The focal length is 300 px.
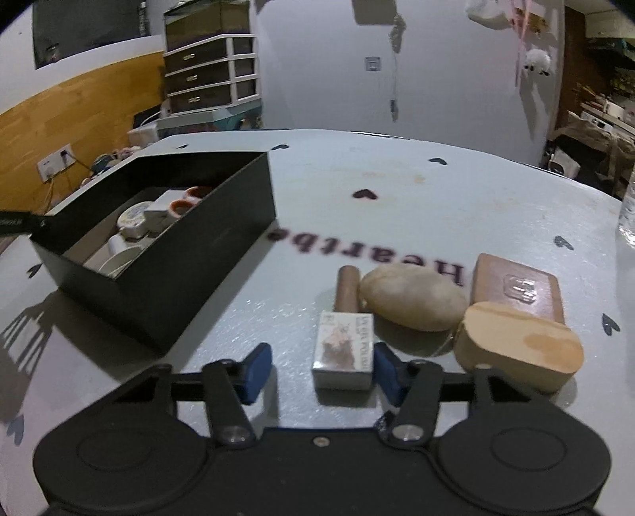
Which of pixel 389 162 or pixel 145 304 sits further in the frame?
pixel 389 162

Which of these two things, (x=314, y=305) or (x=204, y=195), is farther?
(x=204, y=195)

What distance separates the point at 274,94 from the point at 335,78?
27.2cm

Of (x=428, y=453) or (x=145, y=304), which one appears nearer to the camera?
(x=428, y=453)

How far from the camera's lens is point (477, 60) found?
67.7cm

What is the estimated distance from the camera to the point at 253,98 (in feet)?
3.274

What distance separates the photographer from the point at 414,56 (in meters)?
0.761

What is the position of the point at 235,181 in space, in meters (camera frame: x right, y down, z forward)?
(-0.066, -0.071, 0.207)

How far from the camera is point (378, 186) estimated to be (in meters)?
0.331

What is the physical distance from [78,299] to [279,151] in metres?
0.365

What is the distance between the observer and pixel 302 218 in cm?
28.3

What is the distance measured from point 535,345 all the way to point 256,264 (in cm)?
20.8

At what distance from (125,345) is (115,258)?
84 millimetres

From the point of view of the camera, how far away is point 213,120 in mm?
869

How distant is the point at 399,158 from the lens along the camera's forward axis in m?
0.402

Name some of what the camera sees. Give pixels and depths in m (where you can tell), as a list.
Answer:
- clear glass [629,214]
- tan stone [413,298]: 0.164 m
- small white printed box [344,351]: 0.141 m
- wooden cylinder [347,288]: 0.185 m
- brown wooden block [520,290]: 0.175 m

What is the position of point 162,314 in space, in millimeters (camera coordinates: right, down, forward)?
(-100, 24, 163)

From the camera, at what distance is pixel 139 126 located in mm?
996
